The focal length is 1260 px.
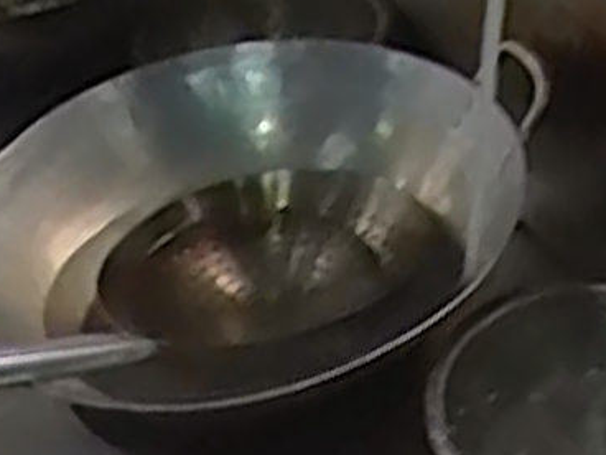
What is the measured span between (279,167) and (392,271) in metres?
0.144

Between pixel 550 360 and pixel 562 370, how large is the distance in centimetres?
1.4

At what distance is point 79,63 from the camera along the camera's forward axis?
1348mm

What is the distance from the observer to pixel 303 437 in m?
1.025

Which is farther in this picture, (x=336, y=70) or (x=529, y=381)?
(x=336, y=70)

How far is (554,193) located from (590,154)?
0.165 feet

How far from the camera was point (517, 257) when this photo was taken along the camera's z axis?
3.969 feet

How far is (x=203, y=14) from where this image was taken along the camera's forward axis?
1440mm

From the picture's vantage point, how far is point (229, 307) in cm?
115.1

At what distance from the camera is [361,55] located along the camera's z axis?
1.180m

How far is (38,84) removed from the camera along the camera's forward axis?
4.371 ft

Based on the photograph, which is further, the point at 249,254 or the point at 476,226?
the point at 249,254

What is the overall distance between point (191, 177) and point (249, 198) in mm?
96

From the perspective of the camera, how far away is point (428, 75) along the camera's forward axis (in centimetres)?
113.9

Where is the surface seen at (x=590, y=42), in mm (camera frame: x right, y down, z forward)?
(259, -167, 1145)

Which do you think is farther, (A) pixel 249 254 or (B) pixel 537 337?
(A) pixel 249 254

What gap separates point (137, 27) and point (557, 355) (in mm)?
633

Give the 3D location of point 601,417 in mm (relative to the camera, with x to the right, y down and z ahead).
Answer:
(222, 142, 942)

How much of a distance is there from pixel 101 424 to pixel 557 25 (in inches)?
20.77

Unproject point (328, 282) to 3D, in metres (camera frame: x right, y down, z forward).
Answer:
(0.023, 0.049, 1.133)

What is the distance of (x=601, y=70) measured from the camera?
116.4 centimetres
